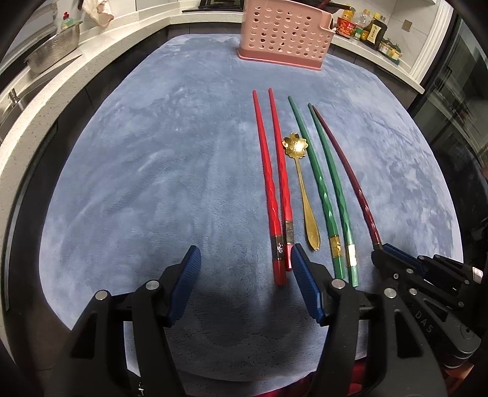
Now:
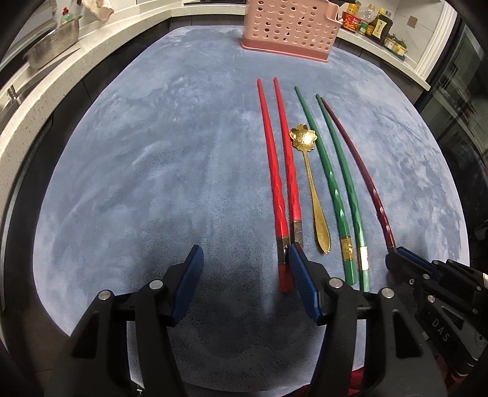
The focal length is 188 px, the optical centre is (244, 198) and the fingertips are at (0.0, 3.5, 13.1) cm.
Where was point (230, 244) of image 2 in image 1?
[229, 242]
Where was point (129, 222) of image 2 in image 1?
[136, 224]
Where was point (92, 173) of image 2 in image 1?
[99, 178]
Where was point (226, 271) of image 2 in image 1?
[225, 266]
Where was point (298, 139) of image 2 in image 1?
[290, 147]
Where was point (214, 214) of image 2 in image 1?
[214, 216]
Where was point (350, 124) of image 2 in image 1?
[341, 131]
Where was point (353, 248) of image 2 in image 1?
[342, 246]
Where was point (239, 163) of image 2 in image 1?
[236, 170]
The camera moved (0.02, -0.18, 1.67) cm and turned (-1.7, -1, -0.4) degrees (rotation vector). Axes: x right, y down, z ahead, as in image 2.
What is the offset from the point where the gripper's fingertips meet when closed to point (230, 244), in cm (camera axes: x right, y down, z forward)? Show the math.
In image 1: (229, 242)
Lens distortion: small
Corrected for the turn = (229, 242) rotated by (1.7, 1, 0.4) degrees = (232, 236)
Disparity in y = 236 − 244 = -8 px, too small to triangulate
Depth ≈ 12.9 cm
Right of the camera = (x − centre x) × depth / focal length = (230 − 244) × 12.9 / 188 = -1.0 cm
Down from the camera = (y − centre y) × depth / focal length = (244 − 198) × 12.9 / 188 = 3.2 cm
From the fingertips = (right, down, depth) − fingertips = (-1.0, 3.2, 12.9) − (0.0, 3.5, 13.1) = (-1.0, -0.3, -0.2) cm
Between the fingers? yes
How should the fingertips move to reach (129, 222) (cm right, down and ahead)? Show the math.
In image 1: (136, 224)
Lens distortion: too large to triangulate
Depth ≈ 12.5 cm
Right of the camera ≈ -8.9 cm
Down from the camera ≈ 1.9 cm
From the fingertips = (right, down, depth) − fingertips = (-8.9, 1.9, 12.5) − (0.0, 3.5, 13.1) = (-8.9, -1.6, -0.6) cm
Between the fingers? no
